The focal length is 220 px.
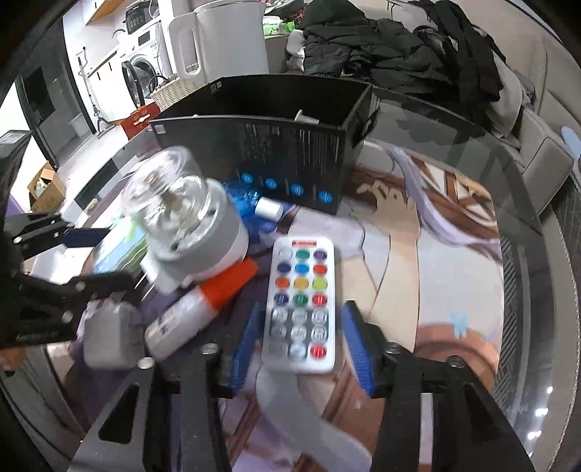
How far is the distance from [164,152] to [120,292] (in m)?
0.119

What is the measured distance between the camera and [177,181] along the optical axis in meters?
0.085

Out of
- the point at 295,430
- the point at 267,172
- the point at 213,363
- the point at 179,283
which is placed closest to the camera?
the point at 213,363

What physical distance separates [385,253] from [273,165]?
9.7 cm

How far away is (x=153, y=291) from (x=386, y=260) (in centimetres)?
16.5

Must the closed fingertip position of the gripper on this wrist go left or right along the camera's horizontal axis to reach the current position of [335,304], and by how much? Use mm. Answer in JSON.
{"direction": "right", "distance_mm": 20}

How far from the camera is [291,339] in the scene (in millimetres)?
112

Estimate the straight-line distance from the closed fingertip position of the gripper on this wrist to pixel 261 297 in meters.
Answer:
0.026

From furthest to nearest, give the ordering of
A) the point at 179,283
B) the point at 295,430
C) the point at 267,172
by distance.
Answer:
the point at 267,172 > the point at 179,283 > the point at 295,430

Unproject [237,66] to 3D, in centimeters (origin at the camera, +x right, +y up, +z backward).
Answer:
(-12.0, 35.4, -30.3)

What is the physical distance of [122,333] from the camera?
9.3 cm

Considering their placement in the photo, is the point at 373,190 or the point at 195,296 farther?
the point at 373,190

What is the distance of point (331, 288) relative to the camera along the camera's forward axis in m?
0.126

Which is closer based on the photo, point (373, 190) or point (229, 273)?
point (229, 273)

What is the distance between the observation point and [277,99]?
0.655ft

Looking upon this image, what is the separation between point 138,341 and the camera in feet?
0.344

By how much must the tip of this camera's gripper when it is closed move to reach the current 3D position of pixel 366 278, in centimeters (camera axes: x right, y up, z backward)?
(4.1, 1.9, -0.7)

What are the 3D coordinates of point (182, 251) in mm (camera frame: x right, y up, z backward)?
(-58, 0, -100)

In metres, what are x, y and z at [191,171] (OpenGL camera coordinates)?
(-0.051, 0.037, -0.091)

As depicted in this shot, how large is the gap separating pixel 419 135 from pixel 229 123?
1.264ft

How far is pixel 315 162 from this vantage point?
0.419ft

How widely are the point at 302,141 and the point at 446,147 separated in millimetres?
382

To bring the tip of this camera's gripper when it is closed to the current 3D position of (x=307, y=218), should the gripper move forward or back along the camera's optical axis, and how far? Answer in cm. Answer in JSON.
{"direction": "forward", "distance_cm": 3.3}

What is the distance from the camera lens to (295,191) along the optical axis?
15.6cm

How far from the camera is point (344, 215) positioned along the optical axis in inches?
6.40

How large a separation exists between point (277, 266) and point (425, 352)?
0.107 m

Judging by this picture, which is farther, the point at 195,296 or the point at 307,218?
the point at 307,218
